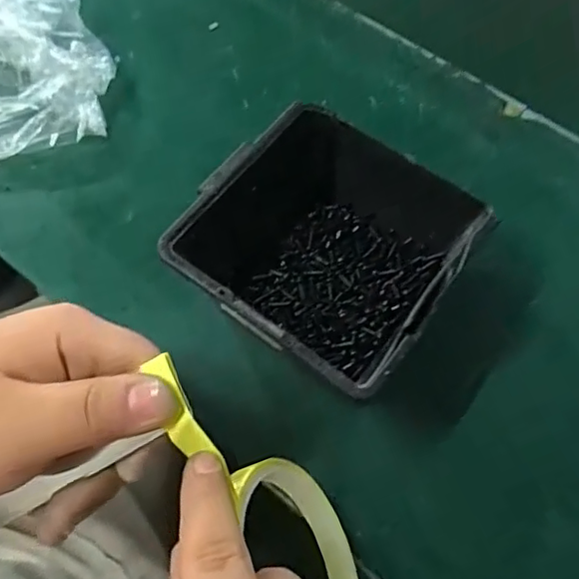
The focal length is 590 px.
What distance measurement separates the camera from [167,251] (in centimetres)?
26.4

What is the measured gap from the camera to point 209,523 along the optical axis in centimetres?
18.4

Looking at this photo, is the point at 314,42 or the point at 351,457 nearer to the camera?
the point at 351,457

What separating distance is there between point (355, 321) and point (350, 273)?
29 mm

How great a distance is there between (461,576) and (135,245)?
235mm

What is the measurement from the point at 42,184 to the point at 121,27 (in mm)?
134

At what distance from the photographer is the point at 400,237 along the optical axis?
12.84 inches

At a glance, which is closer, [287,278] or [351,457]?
[351,457]

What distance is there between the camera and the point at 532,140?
1.227 feet

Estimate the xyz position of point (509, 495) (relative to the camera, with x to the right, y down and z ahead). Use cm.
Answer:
(10.6, 9.9, 28.5)

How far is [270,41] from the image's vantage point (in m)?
0.411

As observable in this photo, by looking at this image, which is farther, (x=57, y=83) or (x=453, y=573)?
(x=57, y=83)

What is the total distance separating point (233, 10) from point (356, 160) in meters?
0.179

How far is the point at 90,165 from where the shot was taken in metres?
0.362

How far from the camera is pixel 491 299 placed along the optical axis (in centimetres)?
31.8

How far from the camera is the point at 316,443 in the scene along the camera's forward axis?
0.952ft

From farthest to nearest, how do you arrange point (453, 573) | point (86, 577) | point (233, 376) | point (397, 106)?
point (397, 106) → point (86, 577) → point (233, 376) → point (453, 573)

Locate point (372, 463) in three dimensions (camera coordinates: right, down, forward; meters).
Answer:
(0.041, 0.085, 0.288)

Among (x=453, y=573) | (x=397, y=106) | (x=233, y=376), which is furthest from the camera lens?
(x=397, y=106)

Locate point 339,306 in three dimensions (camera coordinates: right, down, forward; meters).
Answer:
(0.026, 0.009, 0.310)

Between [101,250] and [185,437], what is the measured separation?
158mm

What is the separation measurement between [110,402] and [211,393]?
10.9cm

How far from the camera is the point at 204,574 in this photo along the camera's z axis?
0.172 meters
